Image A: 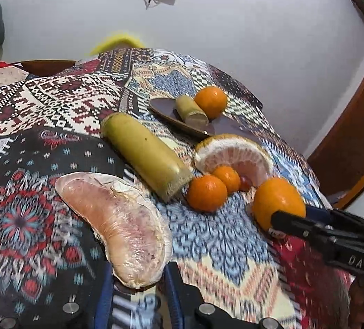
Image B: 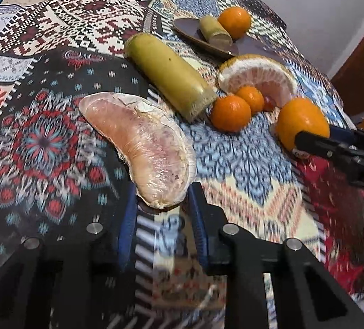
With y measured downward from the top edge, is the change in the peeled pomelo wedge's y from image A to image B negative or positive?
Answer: negative
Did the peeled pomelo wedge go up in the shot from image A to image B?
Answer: yes
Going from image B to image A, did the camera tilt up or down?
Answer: up
